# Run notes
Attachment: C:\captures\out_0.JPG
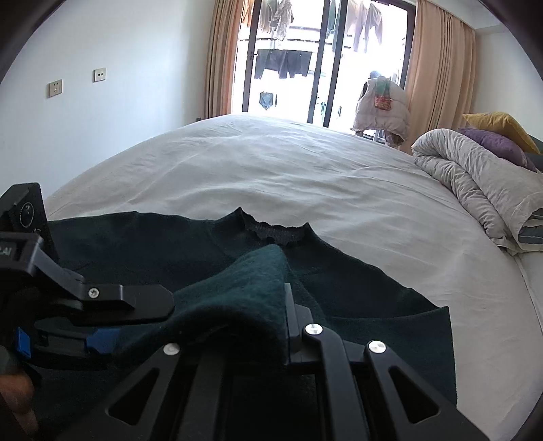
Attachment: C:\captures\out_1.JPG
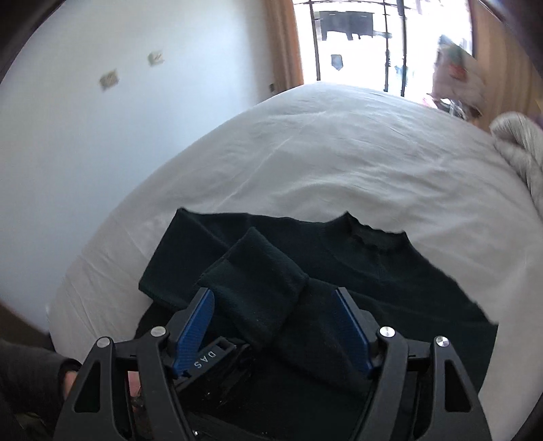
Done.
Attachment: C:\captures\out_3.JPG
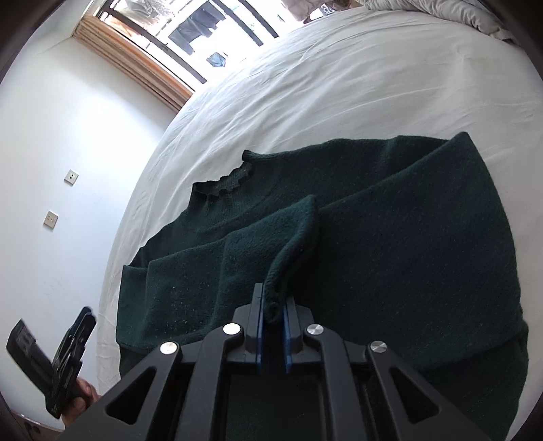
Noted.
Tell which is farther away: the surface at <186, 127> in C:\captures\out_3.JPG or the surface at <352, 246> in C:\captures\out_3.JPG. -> the surface at <186, 127> in C:\captures\out_3.JPG
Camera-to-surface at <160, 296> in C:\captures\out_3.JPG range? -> 0.196 m
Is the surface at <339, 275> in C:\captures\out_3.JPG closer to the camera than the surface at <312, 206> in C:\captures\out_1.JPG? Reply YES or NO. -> YES
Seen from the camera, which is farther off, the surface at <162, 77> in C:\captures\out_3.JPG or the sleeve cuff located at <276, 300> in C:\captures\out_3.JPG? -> the surface at <162, 77> in C:\captures\out_3.JPG
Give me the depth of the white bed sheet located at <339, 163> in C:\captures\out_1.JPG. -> 0.382 m
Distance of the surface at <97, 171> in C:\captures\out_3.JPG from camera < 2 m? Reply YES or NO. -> YES
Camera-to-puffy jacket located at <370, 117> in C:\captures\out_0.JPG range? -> 1.446 m
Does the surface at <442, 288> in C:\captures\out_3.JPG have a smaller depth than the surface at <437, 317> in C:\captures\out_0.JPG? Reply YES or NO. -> YES
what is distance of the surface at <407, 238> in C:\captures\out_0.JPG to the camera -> 0.305 m
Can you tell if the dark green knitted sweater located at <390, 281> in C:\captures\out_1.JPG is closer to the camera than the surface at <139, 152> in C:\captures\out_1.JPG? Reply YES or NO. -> YES
